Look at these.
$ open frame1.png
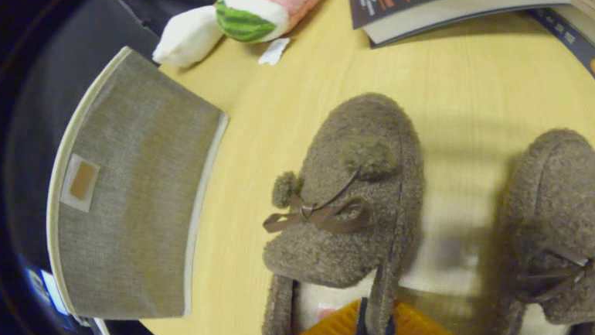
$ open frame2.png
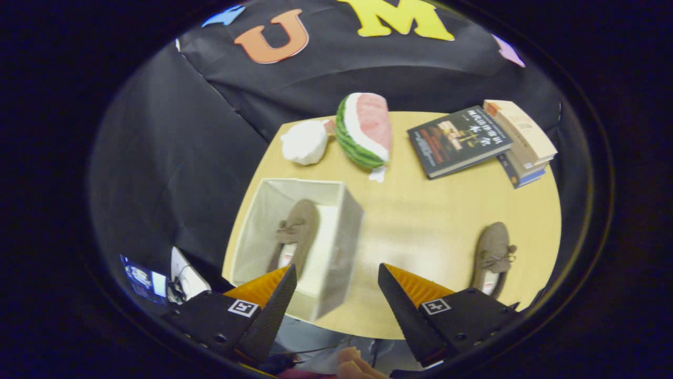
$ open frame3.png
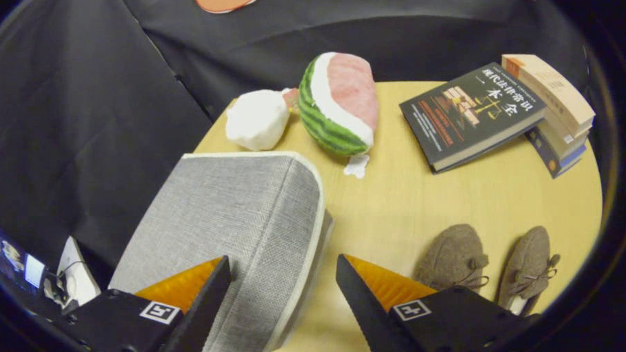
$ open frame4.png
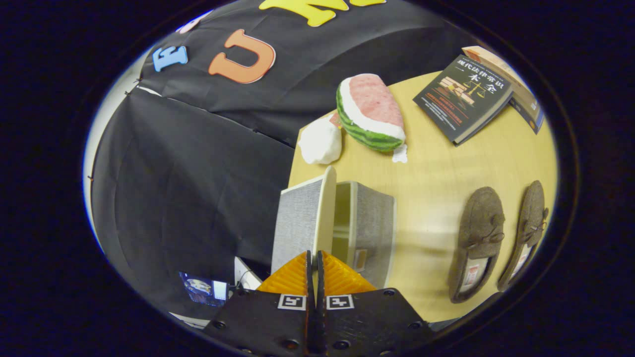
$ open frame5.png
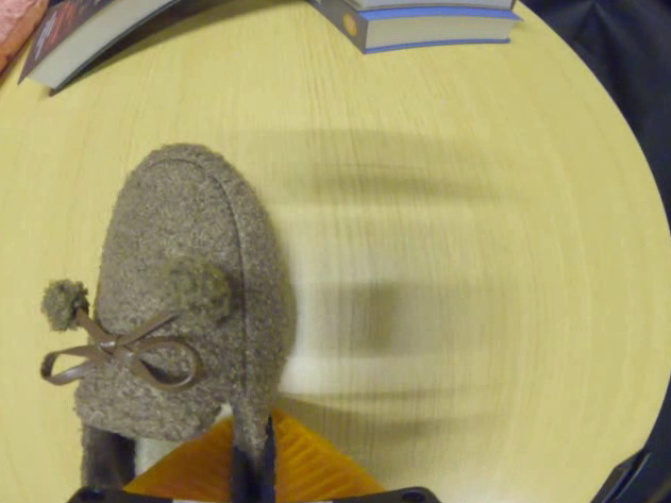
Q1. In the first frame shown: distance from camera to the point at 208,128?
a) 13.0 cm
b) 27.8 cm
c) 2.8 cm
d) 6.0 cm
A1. b

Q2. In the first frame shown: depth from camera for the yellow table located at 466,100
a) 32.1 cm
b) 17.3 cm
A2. b

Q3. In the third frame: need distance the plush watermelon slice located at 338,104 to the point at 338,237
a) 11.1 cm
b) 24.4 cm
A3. b

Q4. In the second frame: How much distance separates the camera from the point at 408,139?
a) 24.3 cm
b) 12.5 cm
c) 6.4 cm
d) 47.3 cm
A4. d

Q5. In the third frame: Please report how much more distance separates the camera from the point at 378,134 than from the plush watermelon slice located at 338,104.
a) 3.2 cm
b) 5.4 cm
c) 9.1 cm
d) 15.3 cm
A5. c

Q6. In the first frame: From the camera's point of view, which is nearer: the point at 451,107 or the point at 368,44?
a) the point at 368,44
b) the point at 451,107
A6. b

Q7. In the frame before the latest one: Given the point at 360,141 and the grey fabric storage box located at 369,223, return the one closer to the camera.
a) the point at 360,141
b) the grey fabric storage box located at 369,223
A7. b

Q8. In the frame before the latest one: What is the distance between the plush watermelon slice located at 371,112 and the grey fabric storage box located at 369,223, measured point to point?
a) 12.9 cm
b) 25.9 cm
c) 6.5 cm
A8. b

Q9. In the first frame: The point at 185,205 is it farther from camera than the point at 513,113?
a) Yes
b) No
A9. a

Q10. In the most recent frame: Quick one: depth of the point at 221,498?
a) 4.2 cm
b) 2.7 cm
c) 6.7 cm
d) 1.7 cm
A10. c

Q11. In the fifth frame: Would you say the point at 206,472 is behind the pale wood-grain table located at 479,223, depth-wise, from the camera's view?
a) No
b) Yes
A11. a

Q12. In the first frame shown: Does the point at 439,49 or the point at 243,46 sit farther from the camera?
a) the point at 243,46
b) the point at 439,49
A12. a

